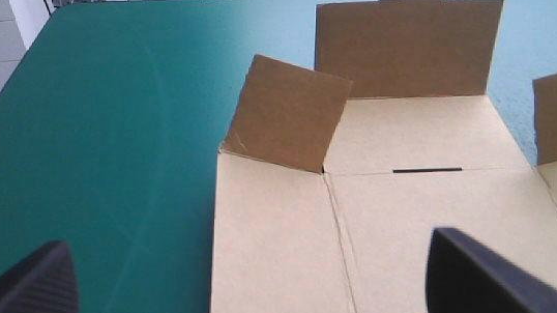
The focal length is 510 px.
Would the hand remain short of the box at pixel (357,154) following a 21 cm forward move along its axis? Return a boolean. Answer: true
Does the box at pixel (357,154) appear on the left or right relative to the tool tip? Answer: right
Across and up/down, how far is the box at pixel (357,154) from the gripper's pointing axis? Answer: right 10.6 cm and down 11.2 cm
